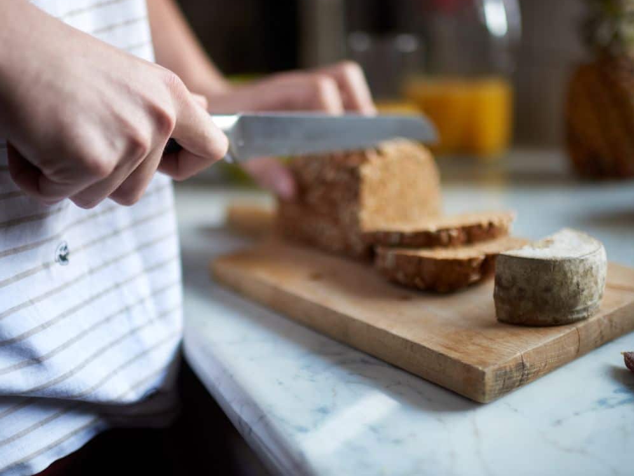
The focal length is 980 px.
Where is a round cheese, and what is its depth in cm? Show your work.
Position in the image: (551, 280)
Edges: (495, 301), (606, 258)
Size in the image = √((606 − 495)² + (301 − 258)²) = 119 px
Actual size ≈ 7.5 cm
Distance from the camera = focal length × actual size / size in the image = 980 × 7.5 / 119 = 61.8 cm
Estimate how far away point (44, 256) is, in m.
0.603
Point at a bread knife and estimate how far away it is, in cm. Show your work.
Position in the image: (311, 133)
Edges: (166, 146), (434, 129)
Size in the image = √((434 − 166)² + (146 − 129)²) = 269 px
Actual size ≈ 20.4 cm
Distance from the camera = focal length × actual size / size in the image = 980 × 20.4 / 269 = 74.3 cm
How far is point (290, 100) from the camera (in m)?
0.858
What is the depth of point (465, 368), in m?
0.574
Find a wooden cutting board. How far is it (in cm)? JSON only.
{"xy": [436, 319], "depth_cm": 64.5}
